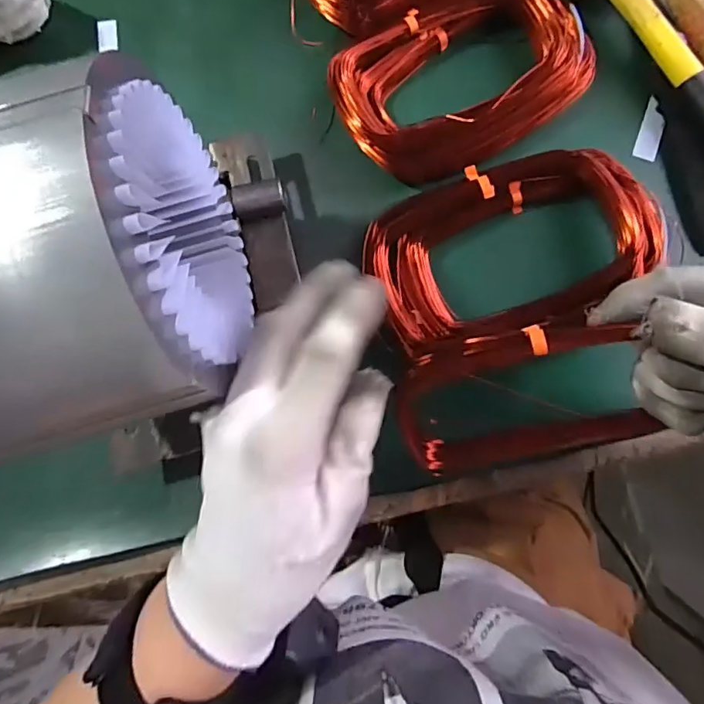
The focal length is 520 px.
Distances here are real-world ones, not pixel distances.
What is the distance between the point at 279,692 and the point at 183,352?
187 mm

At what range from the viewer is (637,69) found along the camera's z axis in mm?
348

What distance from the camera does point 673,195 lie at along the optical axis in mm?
337

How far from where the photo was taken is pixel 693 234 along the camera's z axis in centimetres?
33.5

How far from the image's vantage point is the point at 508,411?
31.5 centimetres

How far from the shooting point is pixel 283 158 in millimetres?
372

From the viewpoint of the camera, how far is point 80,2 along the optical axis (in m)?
0.395

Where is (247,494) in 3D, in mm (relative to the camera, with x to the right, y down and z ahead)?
(-37, 48, 209)

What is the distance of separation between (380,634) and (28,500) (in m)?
0.250

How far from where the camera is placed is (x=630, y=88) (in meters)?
0.349

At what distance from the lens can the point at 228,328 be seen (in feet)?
0.818

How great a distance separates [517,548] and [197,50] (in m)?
0.487

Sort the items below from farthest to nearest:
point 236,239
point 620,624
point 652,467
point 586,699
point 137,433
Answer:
point 652,467
point 620,624
point 137,433
point 236,239
point 586,699

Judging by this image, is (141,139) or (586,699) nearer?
(141,139)

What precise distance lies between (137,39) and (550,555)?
54.5 cm

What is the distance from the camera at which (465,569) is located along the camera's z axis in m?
0.426

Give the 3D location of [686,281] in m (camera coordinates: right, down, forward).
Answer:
(0.150, -0.034, 0.220)

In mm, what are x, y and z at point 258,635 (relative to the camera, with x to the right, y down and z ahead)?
(-33, 101, 224)

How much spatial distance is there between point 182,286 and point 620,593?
44.7cm

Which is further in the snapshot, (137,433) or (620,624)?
(620,624)

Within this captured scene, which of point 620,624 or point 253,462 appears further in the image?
point 620,624

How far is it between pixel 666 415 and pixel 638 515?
99.5 centimetres

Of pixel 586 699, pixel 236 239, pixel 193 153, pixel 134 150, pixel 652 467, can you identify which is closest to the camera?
pixel 134 150
